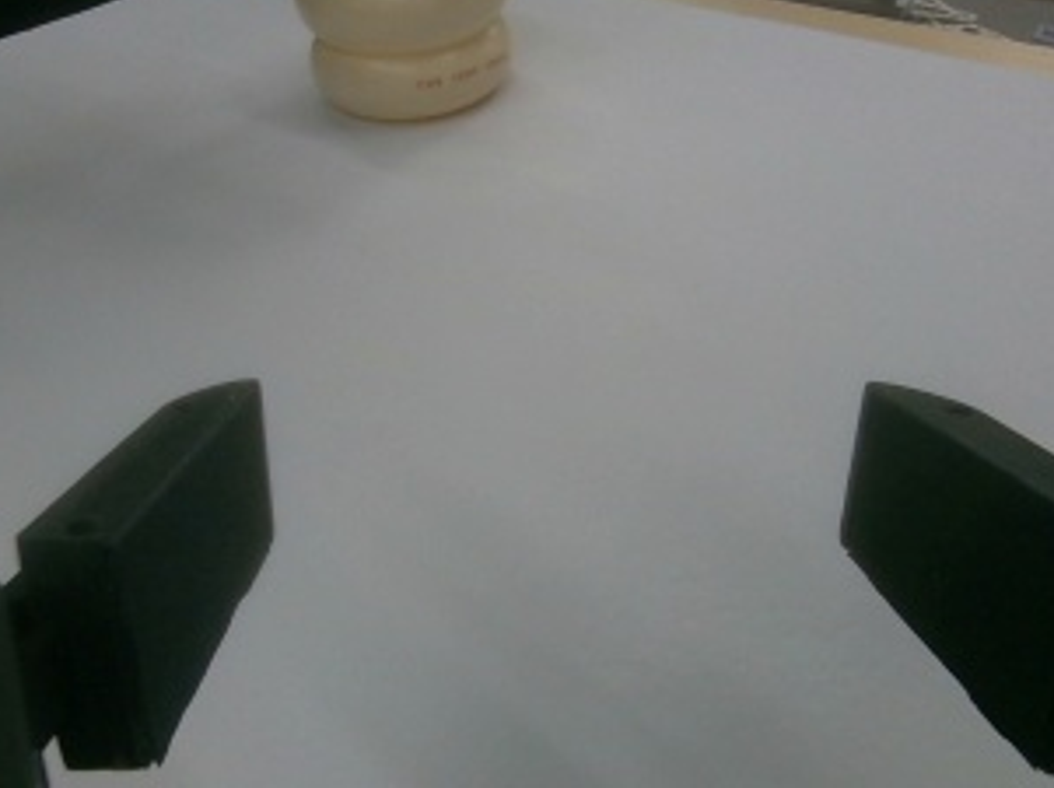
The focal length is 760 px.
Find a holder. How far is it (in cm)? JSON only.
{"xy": [404, 29], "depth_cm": 33.7}
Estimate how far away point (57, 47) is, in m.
0.48
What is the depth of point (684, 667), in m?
0.17
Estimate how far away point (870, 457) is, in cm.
10.1
